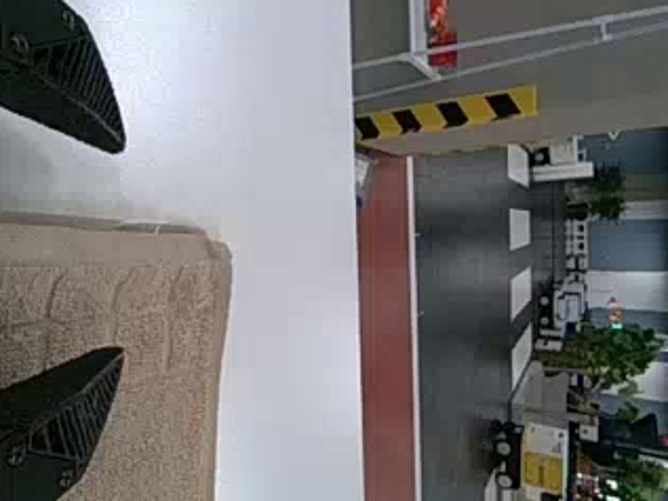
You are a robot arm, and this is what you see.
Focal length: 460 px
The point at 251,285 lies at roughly 11.4 inches from the camera.
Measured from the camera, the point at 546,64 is 65.8 inches away.
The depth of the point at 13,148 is 6.7 inches.
